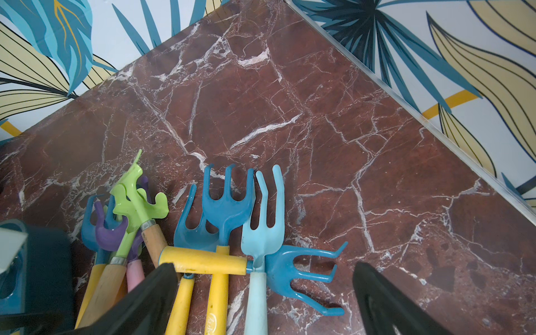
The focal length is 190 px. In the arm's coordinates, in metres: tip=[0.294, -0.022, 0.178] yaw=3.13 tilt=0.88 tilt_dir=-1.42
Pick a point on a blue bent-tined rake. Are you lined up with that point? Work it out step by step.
Blue bent-tined rake: pixel (298, 275)
Spot straight below the gripper: (285, 260)
Offset right in the image ≈ 0.013 m
Offset up in the image ≈ -0.015 m
Image right, in the arm's axes = (cos(yaw), sin(yaw)) = (cos(3.13), sin(3.13)) = (-1.000, 0.012)
Image up, in the arm's axes = (-sin(yaw), cos(yaw)) = (-0.012, -1.000)
Move = offset right · image right + offset up · image up = 0.013 · (-1.000, 0.012) + (-0.015) · (-0.012, -1.000) = (-0.013, 0.015) m
New position = tip + move = (0.294, -0.022) + (-0.013, 0.015) = (0.281, -0.007) m
Distance to move = √((-0.013)² + 0.015²) = 0.01985 m
Lined up (within 0.02 m)? 0.01985 < 0.02, so yes
